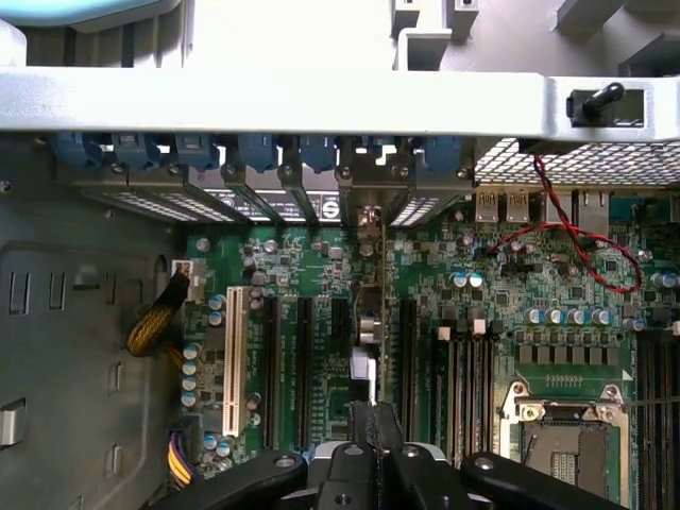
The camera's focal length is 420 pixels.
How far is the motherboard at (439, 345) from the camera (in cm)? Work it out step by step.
True size ≈ 29.1 cm
Opposite edges: (184, 334), (664, 356)
Size in pixels = sqrt((664 - 184)^2 + (356 - 334)^2) = 481 px
Distance = focal length * true size / size in pixels = 420 * 29.1 / 481 = 25.4 cm
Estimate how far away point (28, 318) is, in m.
0.141
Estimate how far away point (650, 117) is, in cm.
10.7
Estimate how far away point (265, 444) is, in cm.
25.1
